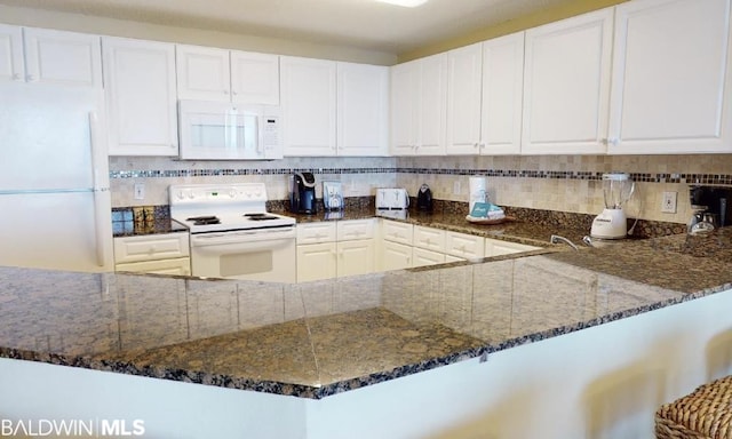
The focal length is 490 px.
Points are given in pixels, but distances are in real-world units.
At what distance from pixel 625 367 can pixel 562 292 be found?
300 mm

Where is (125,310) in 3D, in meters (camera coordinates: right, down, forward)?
(-0.51, 0.19, 1.02)

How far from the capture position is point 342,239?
3.80m

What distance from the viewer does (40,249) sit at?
8.36ft

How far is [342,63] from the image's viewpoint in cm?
398

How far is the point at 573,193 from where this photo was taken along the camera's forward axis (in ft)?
10.3

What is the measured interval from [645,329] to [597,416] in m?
0.27

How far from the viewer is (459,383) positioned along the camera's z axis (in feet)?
3.22

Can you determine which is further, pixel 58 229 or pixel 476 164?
pixel 476 164

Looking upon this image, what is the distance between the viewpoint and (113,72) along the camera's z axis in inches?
125

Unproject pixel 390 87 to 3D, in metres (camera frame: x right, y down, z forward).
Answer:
(0.21, -1.15, 4.21)

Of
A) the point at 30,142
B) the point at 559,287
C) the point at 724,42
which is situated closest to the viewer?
the point at 559,287

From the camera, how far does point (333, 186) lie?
13.9 ft

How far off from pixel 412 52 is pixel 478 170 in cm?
132

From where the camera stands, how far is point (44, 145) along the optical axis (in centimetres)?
249

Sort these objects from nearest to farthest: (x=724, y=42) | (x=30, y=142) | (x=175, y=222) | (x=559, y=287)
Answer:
(x=559, y=287) → (x=724, y=42) → (x=30, y=142) → (x=175, y=222)

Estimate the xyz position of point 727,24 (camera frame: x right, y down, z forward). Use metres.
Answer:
(1.54, -0.83, 2.07)

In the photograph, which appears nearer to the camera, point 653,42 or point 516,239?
point 653,42

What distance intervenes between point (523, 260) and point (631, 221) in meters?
1.60

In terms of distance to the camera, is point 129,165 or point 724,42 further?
point 129,165

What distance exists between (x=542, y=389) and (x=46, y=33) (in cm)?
336

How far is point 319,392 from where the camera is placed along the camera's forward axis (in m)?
0.69

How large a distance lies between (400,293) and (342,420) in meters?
0.39
